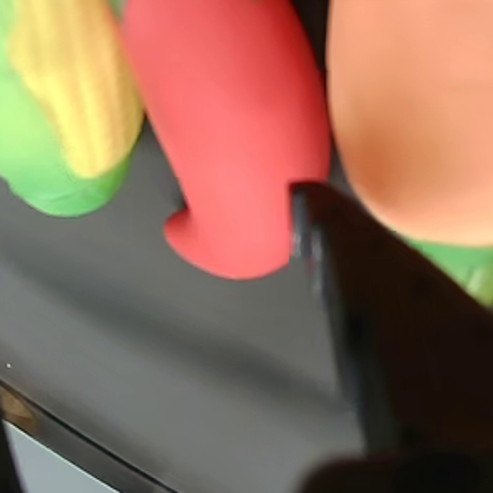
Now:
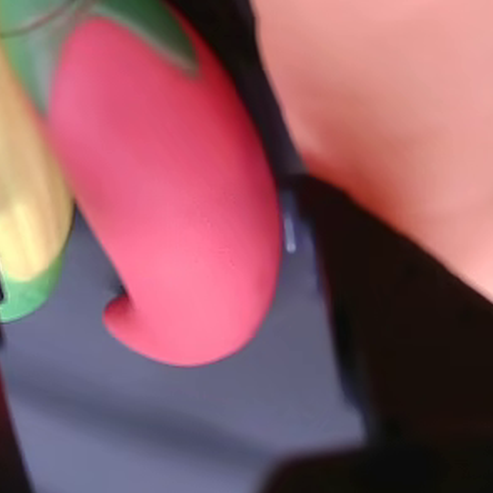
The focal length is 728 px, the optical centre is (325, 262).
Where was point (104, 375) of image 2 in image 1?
[156, 289]
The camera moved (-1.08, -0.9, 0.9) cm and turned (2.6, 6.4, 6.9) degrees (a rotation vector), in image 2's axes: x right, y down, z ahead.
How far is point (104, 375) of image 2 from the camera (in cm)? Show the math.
Same point in image 1: (156, 289)
Lens distortion: too large to triangulate
Depth ≈ 24.2 cm
